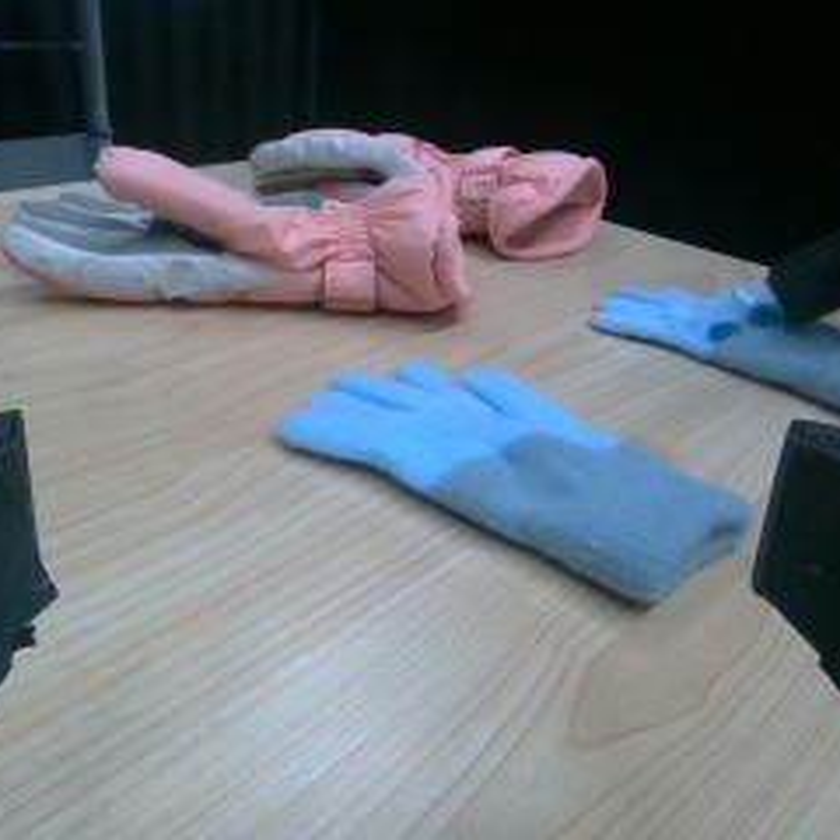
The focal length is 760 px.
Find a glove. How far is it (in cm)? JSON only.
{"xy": [470, 439], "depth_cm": 23.2}
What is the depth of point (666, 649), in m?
0.178
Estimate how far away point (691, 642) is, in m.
0.181
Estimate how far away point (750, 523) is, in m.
0.223
